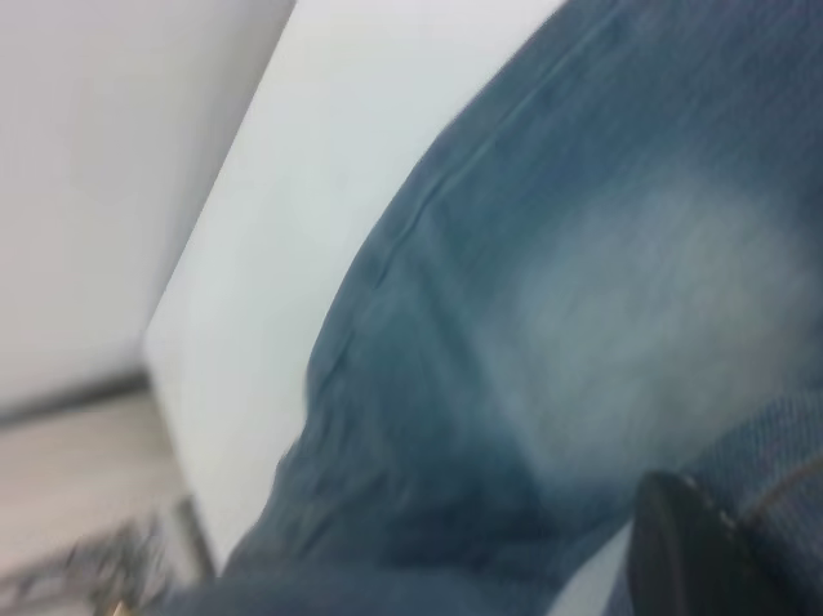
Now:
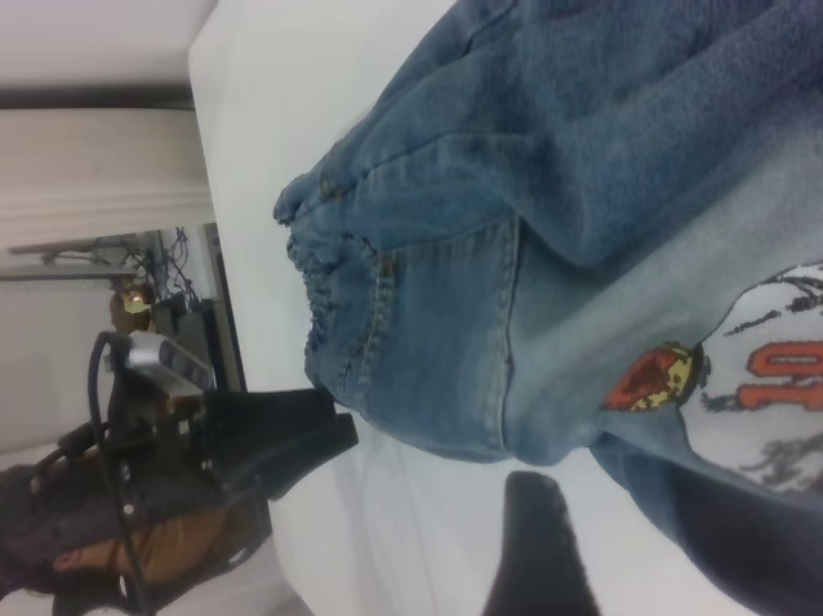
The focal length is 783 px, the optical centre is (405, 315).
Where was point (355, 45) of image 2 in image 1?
[287, 290]
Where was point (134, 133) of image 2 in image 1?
[100, 428]
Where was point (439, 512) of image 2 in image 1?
out of view
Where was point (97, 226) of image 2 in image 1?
[77, 525]
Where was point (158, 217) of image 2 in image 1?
[134, 501]
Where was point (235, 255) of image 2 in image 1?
[215, 515]
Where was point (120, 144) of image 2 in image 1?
[88, 442]
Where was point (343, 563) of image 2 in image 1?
out of view
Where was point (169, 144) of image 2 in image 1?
[134, 430]
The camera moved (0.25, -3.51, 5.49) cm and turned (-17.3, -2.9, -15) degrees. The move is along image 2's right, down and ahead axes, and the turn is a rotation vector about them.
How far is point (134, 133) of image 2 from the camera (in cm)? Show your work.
In image 1: (100, 428)
Lens distortion: small
Corrected for the turn = (100, 428) rotated by (17.3, 2.9, 15) degrees = (152, 114)
Shift in y = 114 - 133 = -19 px
Pixels from centre = 114 - 315 = -201 px
Depth = (focal length * move down - pixels from centre * move ahead) / shift = (783 * (-3.51) - (-201) * 5.49) / (-19) = (-2748.33 - (-1103.49)) / (-19) = -1644.84 / (-19) = 86.6 cm
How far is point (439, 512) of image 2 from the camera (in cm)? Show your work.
In image 1: out of view, so can't triangulate
Estimated depth ~ 45.5 cm
